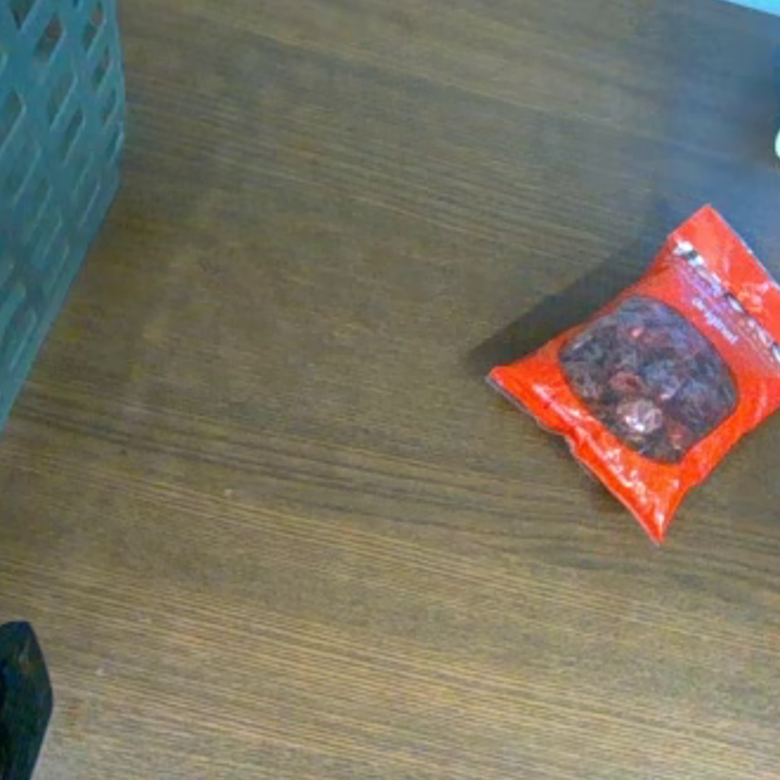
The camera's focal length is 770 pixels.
[request] How far is the red bag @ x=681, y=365 from the end of the gripper fingers?
(A) 32.1 cm
(B) 103.3 cm
(C) 57.6 cm
[reply] A
